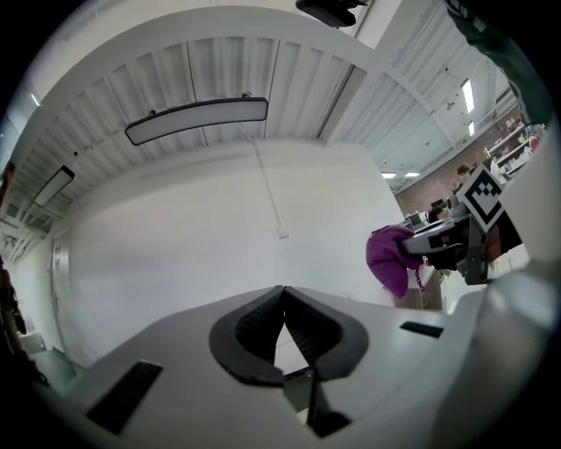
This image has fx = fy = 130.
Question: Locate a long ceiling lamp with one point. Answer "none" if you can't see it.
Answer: (196, 118)

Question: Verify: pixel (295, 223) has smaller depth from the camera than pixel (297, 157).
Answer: yes

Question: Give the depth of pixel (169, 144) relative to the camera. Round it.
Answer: It's 1.1 m away.

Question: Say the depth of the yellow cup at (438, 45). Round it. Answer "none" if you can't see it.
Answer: none

